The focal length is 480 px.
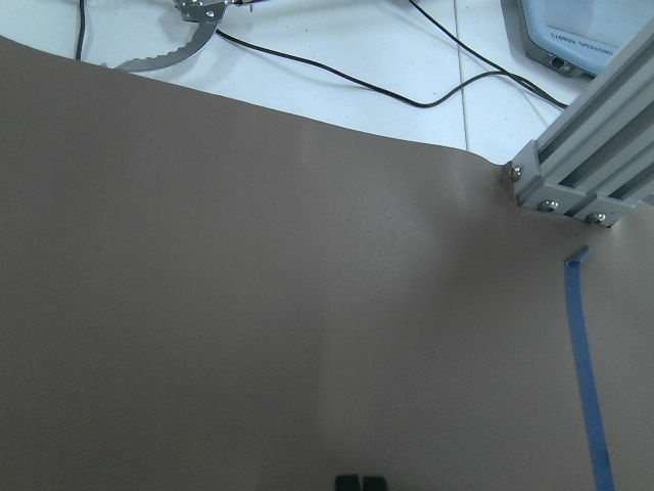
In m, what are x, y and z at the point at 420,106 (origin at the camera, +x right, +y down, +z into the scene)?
(0.091, -0.138, 0.464)

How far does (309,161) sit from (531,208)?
0.437 ft

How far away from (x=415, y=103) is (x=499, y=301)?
0.27 metres

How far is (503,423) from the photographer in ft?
0.71

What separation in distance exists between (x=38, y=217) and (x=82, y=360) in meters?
0.07

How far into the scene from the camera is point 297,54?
0.45 metres

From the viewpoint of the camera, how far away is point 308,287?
0.732 feet

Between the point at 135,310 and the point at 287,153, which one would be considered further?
the point at 287,153

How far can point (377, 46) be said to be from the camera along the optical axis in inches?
19.30

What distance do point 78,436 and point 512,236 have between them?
0.754 ft

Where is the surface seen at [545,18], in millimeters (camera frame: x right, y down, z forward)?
(251, -264, 546)

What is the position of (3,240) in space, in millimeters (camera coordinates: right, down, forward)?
(-136, -3, 198)

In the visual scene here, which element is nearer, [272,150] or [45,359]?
[45,359]

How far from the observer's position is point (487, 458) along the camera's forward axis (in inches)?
8.11

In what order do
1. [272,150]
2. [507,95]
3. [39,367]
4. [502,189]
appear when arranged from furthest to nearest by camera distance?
1. [507,95]
2. [502,189]
3. [272,150]
4. [39,367]

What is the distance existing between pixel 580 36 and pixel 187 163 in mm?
519

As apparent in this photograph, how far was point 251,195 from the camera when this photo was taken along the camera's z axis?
0.785 ft

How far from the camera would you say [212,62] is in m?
0.42

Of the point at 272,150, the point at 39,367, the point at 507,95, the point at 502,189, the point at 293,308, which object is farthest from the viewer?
the point at 507,95

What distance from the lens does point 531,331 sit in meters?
0.24

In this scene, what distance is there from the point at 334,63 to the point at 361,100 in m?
0.05

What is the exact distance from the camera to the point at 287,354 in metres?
0.21
